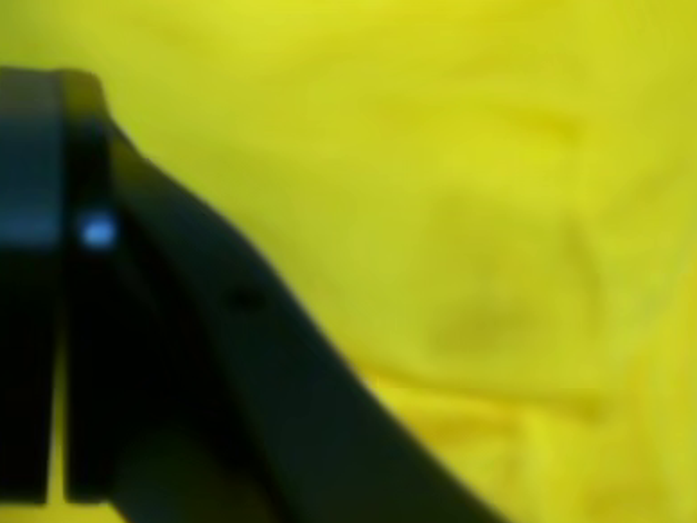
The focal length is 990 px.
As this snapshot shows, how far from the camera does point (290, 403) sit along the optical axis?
0.07 metres

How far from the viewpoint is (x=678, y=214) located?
201 millimetres

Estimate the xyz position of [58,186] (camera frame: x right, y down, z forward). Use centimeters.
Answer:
(-2.6, -0.7, 8.7)

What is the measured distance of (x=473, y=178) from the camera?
189 mm

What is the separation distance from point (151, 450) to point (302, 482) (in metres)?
0.03

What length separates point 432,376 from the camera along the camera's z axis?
18.5cm

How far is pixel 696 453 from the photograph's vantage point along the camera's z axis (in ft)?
0.69

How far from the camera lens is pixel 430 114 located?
0.19m

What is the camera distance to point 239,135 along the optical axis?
0.17m

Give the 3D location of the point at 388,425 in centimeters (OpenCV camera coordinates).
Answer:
(0.2, 1.2, 7.5)

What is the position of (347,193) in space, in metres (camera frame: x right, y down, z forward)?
(-0.001, -0.012, 0.181)

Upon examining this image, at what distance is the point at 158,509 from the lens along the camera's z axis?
90mm

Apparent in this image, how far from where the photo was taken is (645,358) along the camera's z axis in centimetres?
20.1
